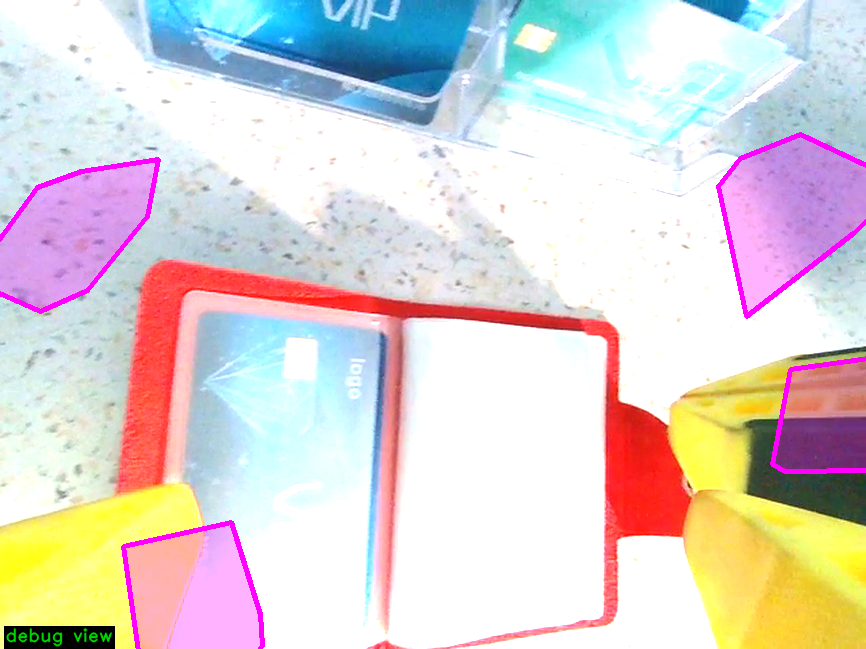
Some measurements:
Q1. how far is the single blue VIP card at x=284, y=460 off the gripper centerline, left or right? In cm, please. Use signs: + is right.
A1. -4.3

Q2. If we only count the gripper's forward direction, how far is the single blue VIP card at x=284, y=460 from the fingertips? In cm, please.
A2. 4.3

